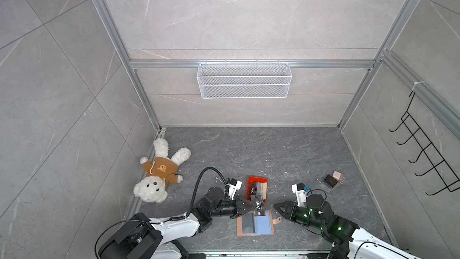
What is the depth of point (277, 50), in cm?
90.1
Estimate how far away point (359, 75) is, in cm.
100.5
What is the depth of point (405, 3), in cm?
75.8
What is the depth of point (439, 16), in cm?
66.1
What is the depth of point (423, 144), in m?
0.721
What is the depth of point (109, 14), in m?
0.779
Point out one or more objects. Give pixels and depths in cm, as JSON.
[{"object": "black wire hook rack", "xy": [452, 182], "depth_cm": 59.1}, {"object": "white teddy bear brown shirt", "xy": [162, 170], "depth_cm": 93.2}, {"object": "small black pink box", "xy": [332, 180], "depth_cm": 96.7}, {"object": "white wire mesh basket", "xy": [215, 82], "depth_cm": 90.3}]
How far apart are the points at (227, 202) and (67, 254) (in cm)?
54.1
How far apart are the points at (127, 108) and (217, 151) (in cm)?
50.2
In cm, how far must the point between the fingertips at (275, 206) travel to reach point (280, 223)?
11.7
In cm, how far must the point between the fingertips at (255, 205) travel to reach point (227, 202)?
12.6
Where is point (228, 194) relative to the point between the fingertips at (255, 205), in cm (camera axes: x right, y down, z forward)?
-10.9, -5.5, -3.6
